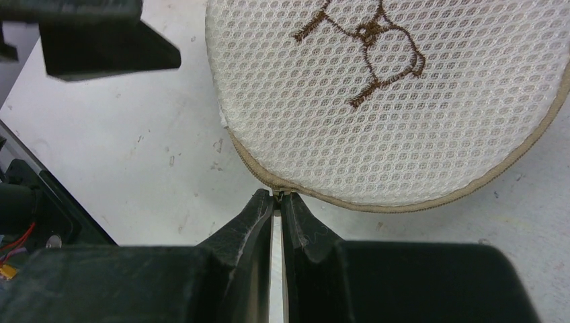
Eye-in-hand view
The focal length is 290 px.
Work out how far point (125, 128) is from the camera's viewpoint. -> Approx. 13.8 inches.
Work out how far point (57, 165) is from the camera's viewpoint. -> Approx. 15.6 inches.
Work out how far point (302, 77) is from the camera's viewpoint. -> Approx. 5.8 inches.
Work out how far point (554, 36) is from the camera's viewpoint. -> Approx. 5.0 inches.
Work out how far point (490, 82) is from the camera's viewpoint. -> Approx. 5.3 inches.
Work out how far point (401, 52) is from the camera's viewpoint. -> Approx. 5.7 inches.
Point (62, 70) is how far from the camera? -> Approx. 6.7 inches.
